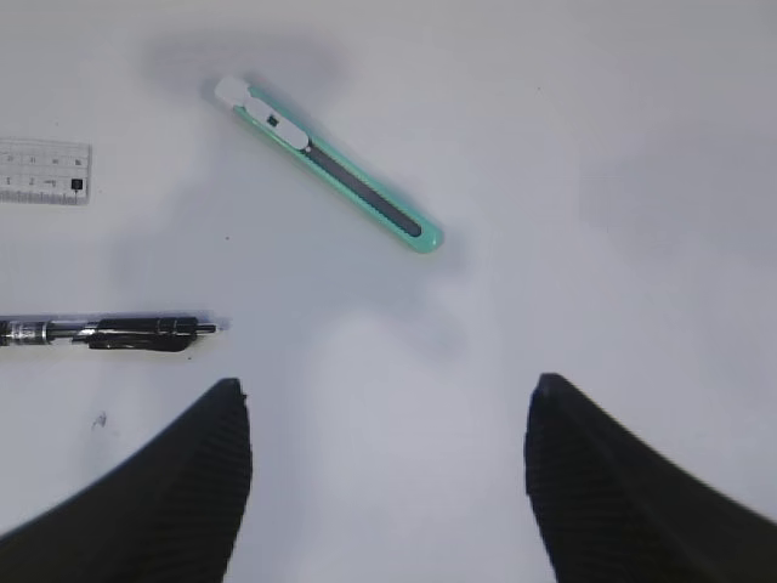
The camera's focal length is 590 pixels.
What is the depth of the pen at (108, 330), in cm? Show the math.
Actual size ~ 1.4 cm
Endpoints: (108, 319), (109, 349)
Apparent size = sqrt((109 - 108)**2 + (349 - 319)**2) = 30 px
Distance from the camera = focal length * actual size / apparent size = 590 * 1.4 / 30 = 27.5 cm
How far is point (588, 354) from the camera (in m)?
0.291
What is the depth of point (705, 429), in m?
0.291
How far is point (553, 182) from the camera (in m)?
0.296
